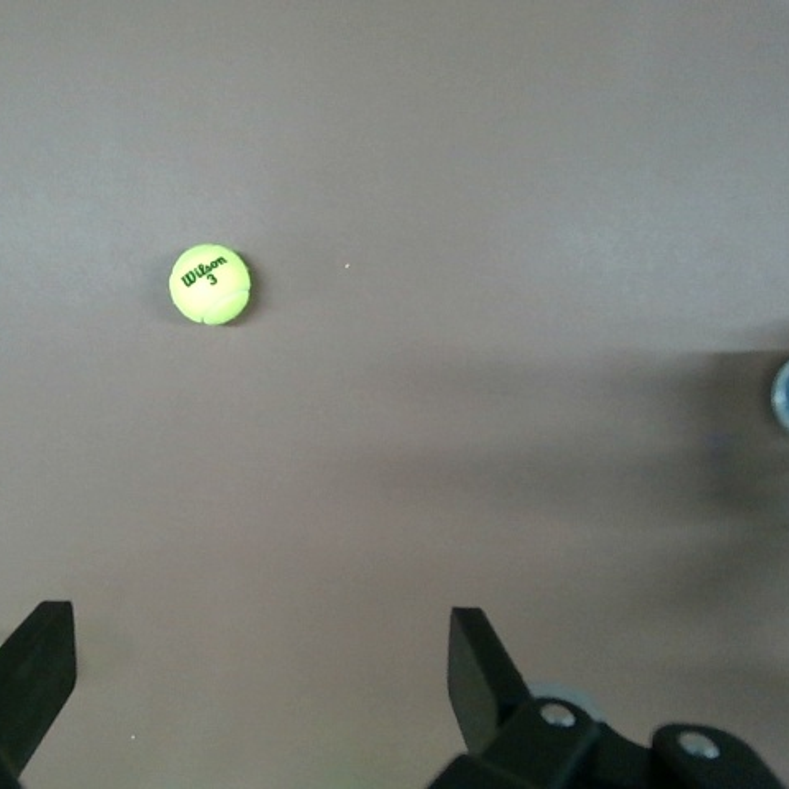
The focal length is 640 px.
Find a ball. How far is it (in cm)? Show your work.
Position in the image: (211, 275)
Edge pixels: (170, 284), (250, 284)
Size in pixels = 250 − 170 = 80 px
Real size ≈ 6.8 cm
Distance = focal length × real size ÷ size in pixels = 640 × 6.8 ÷ 80 = 54.4 cm
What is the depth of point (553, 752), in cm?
9.7
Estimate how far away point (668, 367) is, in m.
0.60
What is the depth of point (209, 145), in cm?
56.7
